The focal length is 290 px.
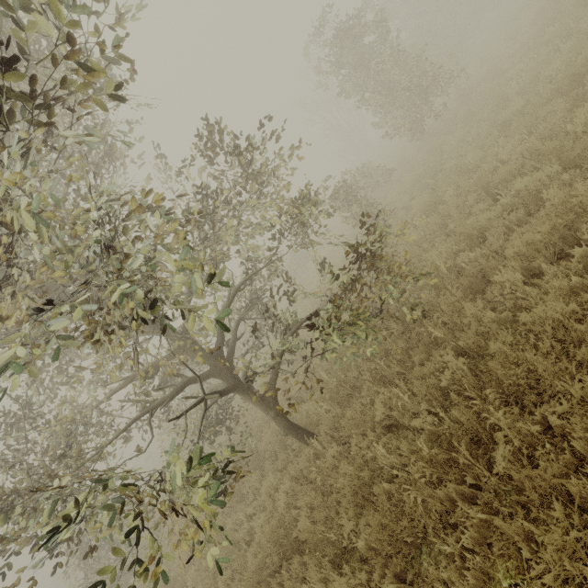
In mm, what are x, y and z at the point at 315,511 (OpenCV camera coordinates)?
(375, 3770, 5102)

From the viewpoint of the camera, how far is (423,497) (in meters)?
3.46

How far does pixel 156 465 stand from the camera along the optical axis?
2542 cm

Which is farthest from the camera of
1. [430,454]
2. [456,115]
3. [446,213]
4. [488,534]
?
[456,115]

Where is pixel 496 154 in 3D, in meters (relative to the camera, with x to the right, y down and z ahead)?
(5.39, -3.70, 7.82)

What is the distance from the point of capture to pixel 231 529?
7641 millimetres

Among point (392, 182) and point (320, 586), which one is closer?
point (320, 586)

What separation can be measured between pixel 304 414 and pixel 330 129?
32.2 meters

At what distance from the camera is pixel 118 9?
2.85 meters

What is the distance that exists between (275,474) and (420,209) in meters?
8.69

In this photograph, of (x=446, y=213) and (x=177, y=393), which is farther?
(x=446, y=213)

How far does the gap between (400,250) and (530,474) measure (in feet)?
21.4

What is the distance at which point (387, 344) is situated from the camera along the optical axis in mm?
6629

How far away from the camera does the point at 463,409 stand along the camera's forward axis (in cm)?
371

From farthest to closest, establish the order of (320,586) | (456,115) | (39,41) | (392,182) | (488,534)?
(392,182) → (456,115) → (39,41) → (320,586) → (488,534)

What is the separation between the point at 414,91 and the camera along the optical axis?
12.4m

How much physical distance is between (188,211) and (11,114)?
197cm

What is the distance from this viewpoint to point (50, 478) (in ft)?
13.5

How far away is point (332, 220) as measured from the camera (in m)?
25.1

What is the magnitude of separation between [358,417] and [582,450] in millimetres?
3241

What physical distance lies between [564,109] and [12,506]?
10.9 metres

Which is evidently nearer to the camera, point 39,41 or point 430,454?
point 430,454

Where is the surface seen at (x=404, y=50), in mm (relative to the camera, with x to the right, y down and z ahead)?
(4607, -10112, 12234)
